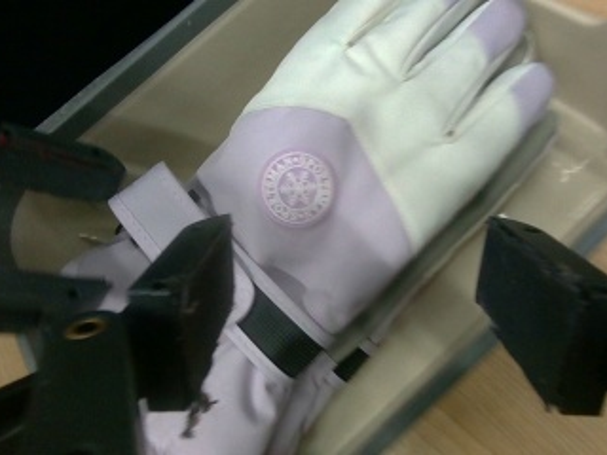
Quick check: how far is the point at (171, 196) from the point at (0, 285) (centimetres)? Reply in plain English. Looks like 6.1 cm.
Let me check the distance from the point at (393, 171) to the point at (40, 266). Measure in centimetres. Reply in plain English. About 16.9 cm.
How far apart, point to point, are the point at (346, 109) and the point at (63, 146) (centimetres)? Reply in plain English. Approximately 10.4 cm.
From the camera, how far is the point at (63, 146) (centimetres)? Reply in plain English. About 14.8 cm from the camera.
